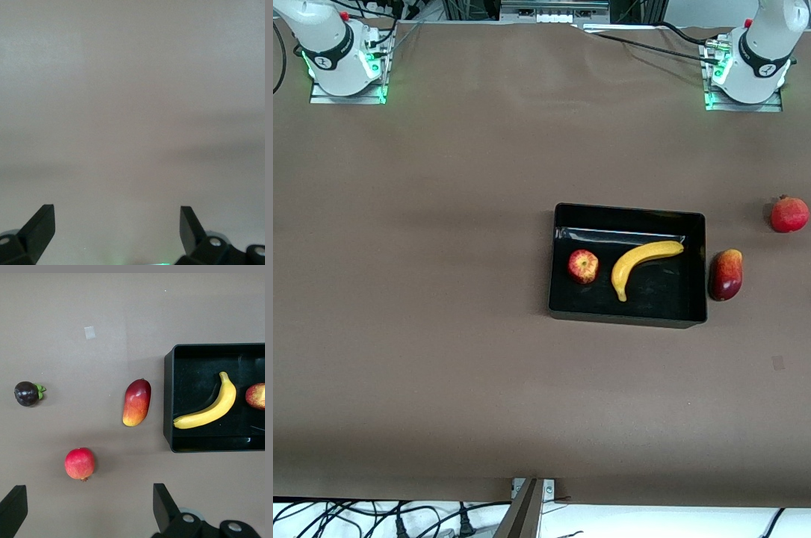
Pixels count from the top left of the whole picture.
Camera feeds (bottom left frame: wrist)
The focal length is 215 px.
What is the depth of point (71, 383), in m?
0.564
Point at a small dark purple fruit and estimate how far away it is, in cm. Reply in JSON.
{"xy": [27, 394], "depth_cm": 51.8}
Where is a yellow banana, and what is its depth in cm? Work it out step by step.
Position in the image: (211, 411)
Edge pixels: (188, 428), (232, 383)
Apparent size = √((232 − 188)² + (428 − 383)²) = 63 px
Actual size ≈ 15.7 cm
Depth = focal length × actual size / apparent size = 215 × 15.7 / 63 = 53.6 cm
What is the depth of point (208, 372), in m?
0.559
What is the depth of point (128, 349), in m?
0.550
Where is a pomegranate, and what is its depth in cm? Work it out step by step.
Position in the image: (79, 463)
Edge pixels: (64, 464), (95, 464)
Apparent size = 95 − 64 = 31 px
Actual size ≈ 7.9 cm
Depth = focal length × actual size / apparent size = 215 × 7.9 / 31 = 54.8 cm
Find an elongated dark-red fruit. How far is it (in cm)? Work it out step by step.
Position in the image: (136, 403)
Edge pixels: (133, 426), (139, 379)
Apparent size = √((139 − 133)² + (426 − 379)²) = 47 px
Actual size ≈ 11.8 cm
Depth = focal length × actual size / apparent size = 215 × 11.8 / 47 = 54.0 cm
